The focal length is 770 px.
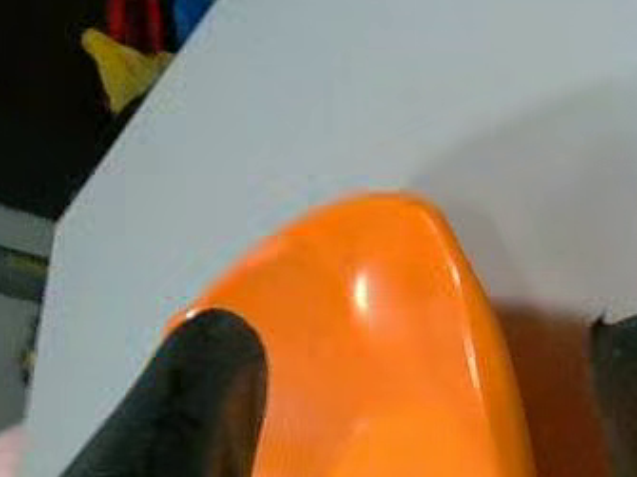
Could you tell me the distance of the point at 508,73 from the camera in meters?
0.254

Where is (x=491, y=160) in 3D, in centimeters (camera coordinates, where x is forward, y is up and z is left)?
(25.3, 2.6, -5.8)

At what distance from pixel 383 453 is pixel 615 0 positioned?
0.154m

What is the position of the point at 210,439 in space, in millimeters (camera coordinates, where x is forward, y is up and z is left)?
(75, -19, 10)

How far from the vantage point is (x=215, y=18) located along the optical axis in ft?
1.663

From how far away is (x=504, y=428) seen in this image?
0.502 feet

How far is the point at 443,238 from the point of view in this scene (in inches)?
7.16

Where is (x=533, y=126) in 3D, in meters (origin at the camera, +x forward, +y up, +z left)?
(0.239, 0.035, -0.068)

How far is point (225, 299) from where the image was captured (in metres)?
0.274

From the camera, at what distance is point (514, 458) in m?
0.149

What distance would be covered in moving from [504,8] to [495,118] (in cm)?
4.0

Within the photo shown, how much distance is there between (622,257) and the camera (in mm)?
200

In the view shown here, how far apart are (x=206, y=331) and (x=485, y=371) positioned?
0.277ft

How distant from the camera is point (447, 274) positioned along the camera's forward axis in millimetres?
179

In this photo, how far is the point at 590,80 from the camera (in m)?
0.223

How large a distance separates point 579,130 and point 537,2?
0.053 meters

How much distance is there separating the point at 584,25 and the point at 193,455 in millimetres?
202

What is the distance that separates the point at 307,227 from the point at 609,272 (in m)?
0.091
